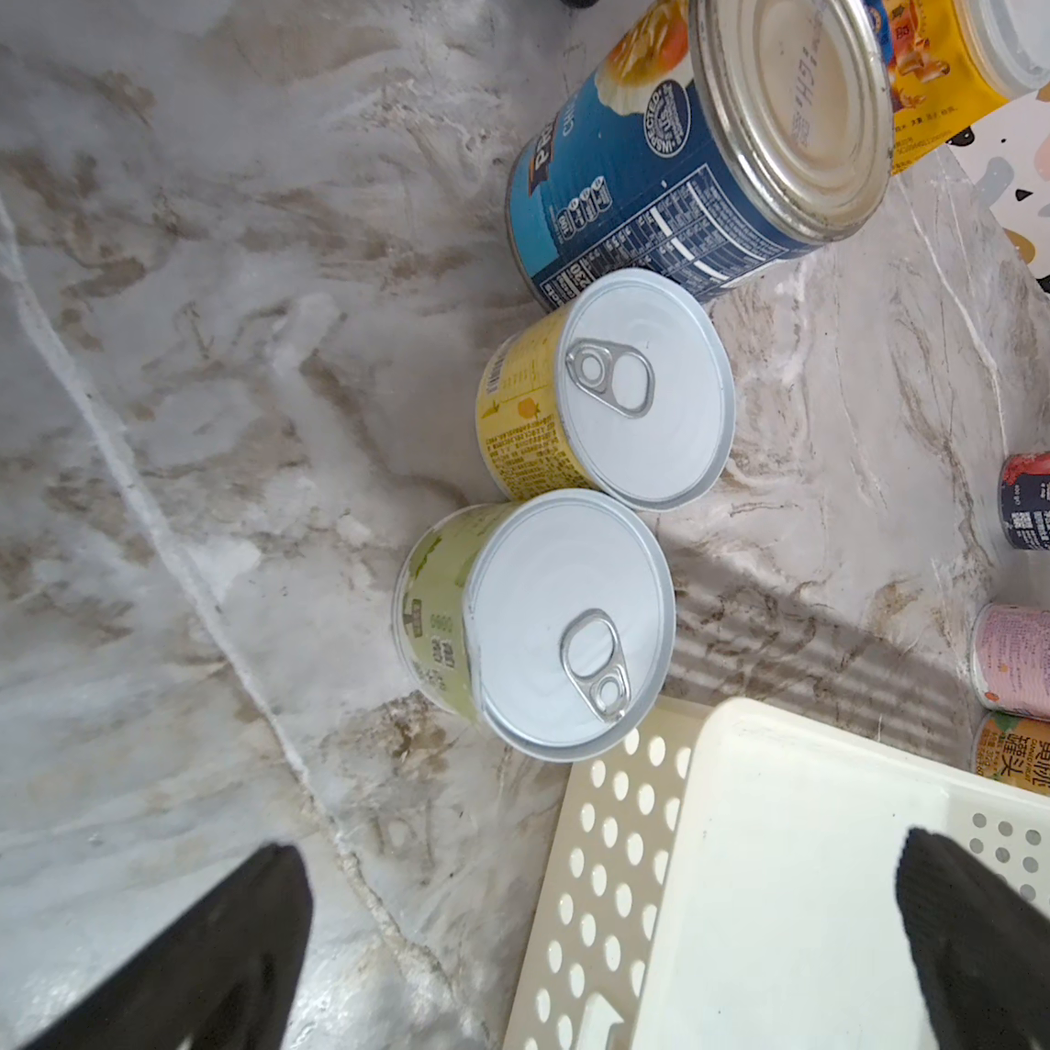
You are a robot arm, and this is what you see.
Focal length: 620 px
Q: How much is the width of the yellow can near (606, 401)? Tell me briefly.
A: Approximately 0.090 meters.
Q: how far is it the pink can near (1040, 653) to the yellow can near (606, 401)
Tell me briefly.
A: Approximately 0.383 meters.
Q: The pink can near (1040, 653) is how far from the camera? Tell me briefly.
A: Roughly 0.412 meters from the viewpoint.
